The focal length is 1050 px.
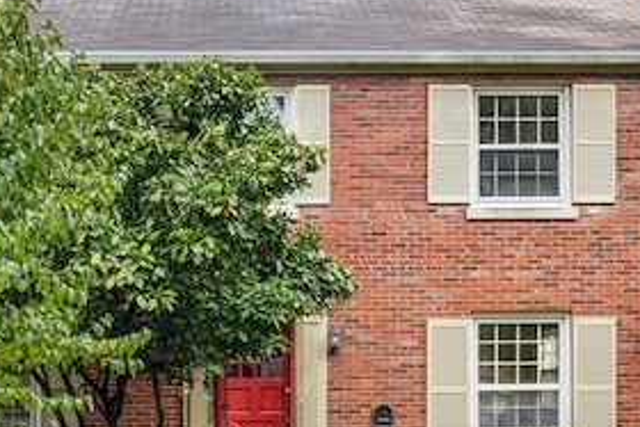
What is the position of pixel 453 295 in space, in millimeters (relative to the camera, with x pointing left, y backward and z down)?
(-1514, -12041, 941)

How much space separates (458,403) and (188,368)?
339 centimetres

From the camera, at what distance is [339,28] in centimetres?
1297

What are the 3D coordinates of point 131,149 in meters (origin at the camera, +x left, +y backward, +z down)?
(1.64, -9.10, -0.55)

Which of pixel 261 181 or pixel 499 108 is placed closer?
pixel 261 181

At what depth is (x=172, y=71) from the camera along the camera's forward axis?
10.1 meters

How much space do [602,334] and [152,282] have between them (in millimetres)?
5600

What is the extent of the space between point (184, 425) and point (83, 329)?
281 cm

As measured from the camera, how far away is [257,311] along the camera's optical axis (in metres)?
9.30

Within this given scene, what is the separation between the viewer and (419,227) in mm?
12084

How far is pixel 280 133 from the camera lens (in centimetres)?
994

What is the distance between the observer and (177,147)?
9470 mm

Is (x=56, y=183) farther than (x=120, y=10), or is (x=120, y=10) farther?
(x=120, y=10)

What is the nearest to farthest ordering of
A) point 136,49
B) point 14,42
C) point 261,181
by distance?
point 14,42, point 261,181, point 136,49

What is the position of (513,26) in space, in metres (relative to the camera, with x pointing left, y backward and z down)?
(-2.34, -13.11, -2.27)

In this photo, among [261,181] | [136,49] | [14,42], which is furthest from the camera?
[136,49]

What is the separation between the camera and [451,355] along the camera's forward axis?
472 inches

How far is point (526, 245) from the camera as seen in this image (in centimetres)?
1218

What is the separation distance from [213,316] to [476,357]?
3.92m

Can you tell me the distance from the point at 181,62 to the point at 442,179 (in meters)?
3.34

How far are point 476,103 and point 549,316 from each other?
2589 millimetres

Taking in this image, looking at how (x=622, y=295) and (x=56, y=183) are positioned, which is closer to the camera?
(x=56, y=183)

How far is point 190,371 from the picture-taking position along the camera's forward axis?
1068 cm
